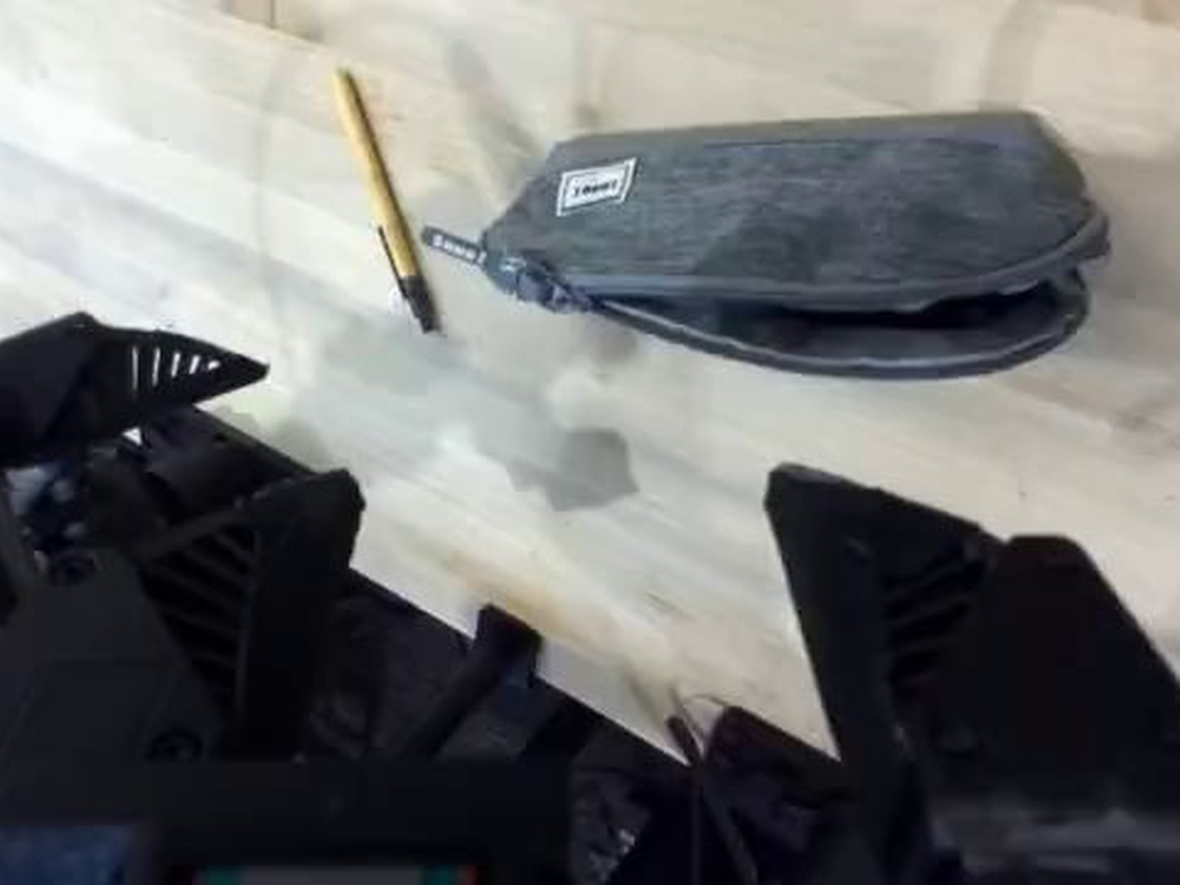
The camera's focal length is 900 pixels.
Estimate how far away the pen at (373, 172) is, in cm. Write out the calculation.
Actual size ≈ 14.4 cm
Edges: (338, 69), (427, 330)
Apparent size = √((427 − 338)² + (330 − 69)²) = 276 px
Depth = focal length × actual size ÷ apparent size = 900 × 14.4 ÷ 276 = 47.0 cm
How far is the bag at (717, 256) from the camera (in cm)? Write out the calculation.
Actual size ≈ 22.0 cm
Edges: (482, 268), (1108, 238)
Apparent size = √((1108 − 482)² + (268 − 238)²) = 627 px
Depth = focal length × actual size ÷ apparent size = 900 × 22.0 ÷ 627 = 31.6 cm
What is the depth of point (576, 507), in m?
0.520
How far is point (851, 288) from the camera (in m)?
0.295
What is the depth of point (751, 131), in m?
0.357
